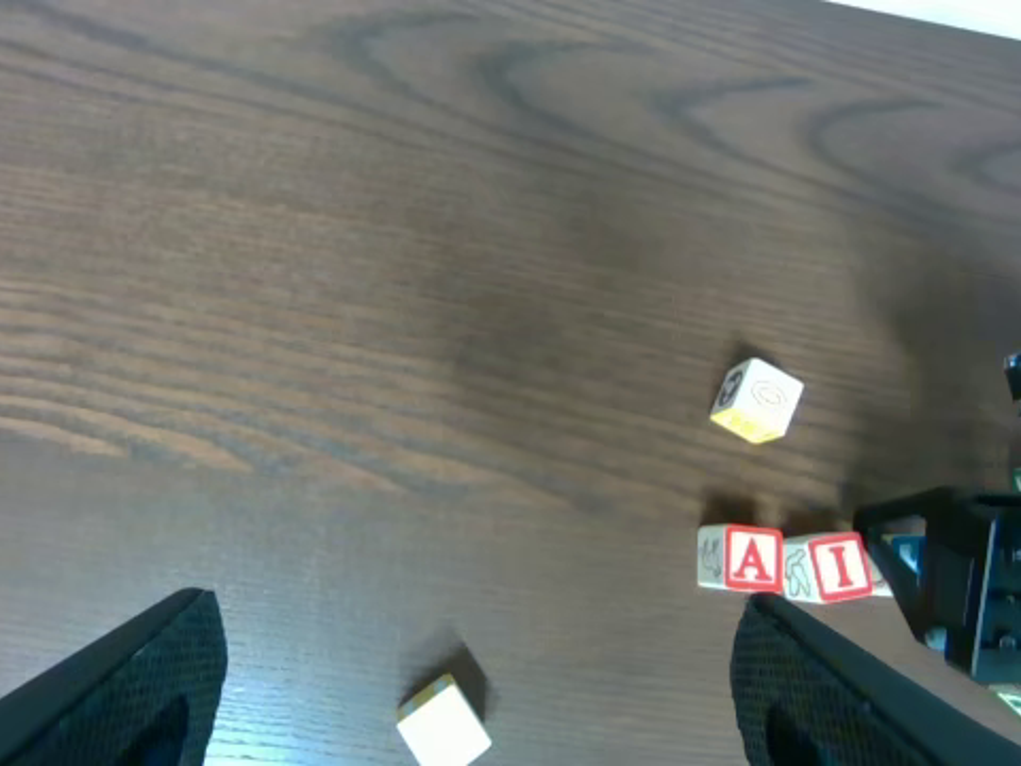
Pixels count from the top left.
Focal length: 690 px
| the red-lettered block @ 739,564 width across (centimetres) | 3.8 |
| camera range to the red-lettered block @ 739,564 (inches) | 12.8 |
